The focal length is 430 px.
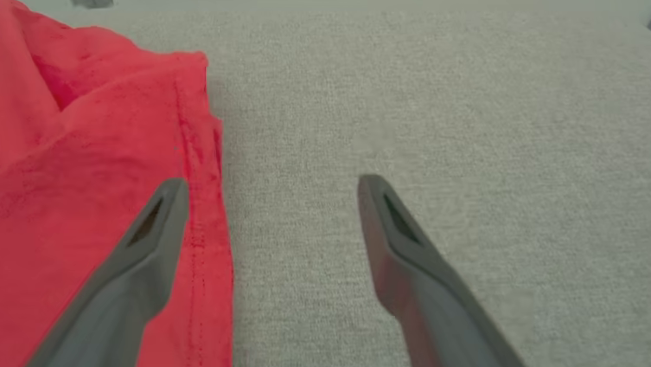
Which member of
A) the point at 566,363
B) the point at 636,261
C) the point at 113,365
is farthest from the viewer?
the point at 636,261

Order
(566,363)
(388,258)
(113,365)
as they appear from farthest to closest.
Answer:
1. (566,363)
2. (388,258)
3. (113,365)

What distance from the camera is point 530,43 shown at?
0.34 metres

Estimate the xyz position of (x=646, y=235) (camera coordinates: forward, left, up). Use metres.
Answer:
(0.222, -0.148, -0.023)

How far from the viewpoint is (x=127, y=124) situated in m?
0.19

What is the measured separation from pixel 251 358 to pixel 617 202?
194mm

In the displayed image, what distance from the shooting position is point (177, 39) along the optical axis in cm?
32.3

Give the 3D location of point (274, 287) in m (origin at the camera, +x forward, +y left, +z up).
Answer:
(0.189, 0.023, -0.046)

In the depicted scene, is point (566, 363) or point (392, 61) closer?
point (566, 363)

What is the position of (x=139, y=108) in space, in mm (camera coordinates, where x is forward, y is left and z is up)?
(199, 92, 37)

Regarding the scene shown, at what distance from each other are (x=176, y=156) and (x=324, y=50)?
0.16m

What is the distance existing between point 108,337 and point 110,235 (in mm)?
132

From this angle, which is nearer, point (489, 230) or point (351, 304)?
point (351, 304)

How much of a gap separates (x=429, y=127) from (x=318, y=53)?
4.12 inches

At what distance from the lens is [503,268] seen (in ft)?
0.67

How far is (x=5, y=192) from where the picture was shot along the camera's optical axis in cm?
17.9

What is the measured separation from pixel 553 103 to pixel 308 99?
152 millimetres

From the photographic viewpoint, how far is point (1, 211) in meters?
0.18

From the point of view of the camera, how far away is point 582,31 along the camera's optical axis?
35.9cm

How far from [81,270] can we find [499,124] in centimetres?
24.0

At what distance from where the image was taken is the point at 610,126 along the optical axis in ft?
0.90

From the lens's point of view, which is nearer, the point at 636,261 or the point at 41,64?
the point at 636,261

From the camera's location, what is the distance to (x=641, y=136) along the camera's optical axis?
0.27m
